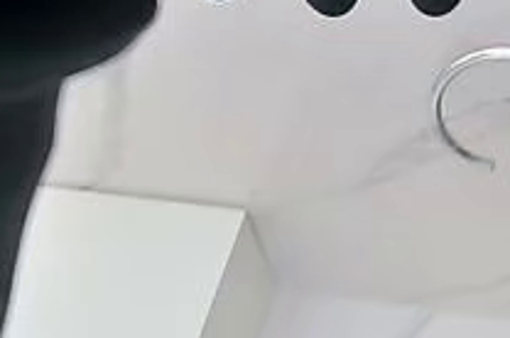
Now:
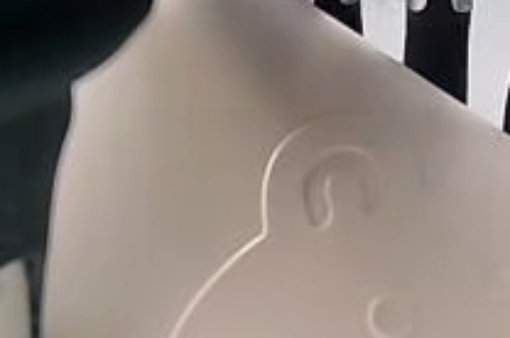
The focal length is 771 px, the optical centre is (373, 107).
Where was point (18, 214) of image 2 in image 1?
on the gripper
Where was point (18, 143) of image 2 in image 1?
on the gripper
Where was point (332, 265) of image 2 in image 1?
out of view
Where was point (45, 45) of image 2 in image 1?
on the gripper
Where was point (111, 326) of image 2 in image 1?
out of view
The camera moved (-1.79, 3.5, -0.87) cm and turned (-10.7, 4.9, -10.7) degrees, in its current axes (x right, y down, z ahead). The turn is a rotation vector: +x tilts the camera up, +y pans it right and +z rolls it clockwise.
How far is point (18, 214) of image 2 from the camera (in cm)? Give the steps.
Match in image 1: it moves with the camera, so can't triangulate
Depth: about 6.8 cm
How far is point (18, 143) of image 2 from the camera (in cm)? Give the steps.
Match in image 1: it moves with the camera, so can't triangulate
Depth: about 6.3 cm
